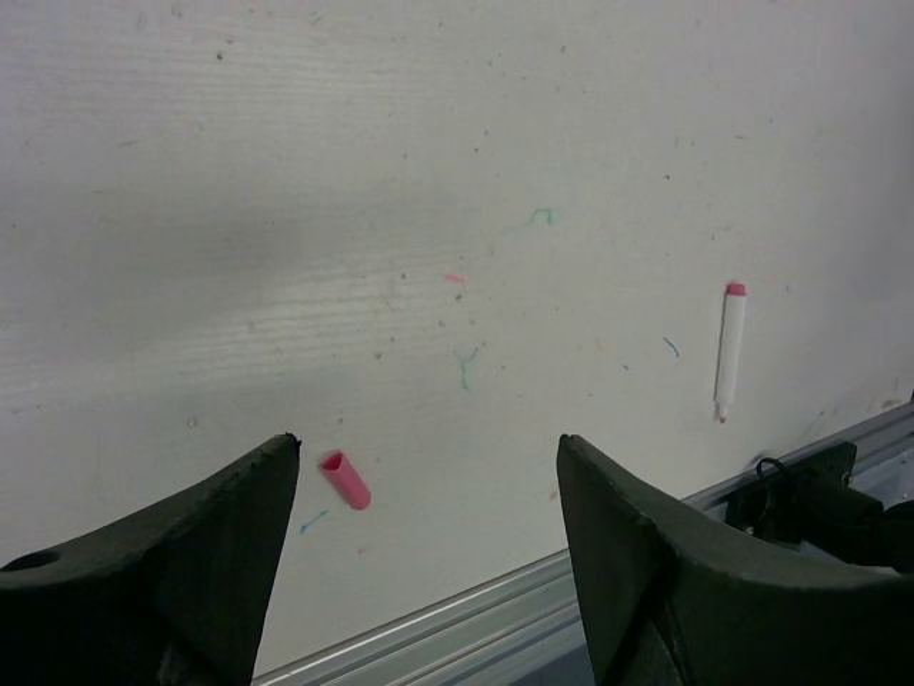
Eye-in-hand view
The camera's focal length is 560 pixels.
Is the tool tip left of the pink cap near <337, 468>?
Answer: nope
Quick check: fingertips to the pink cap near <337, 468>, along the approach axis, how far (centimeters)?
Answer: 5.8
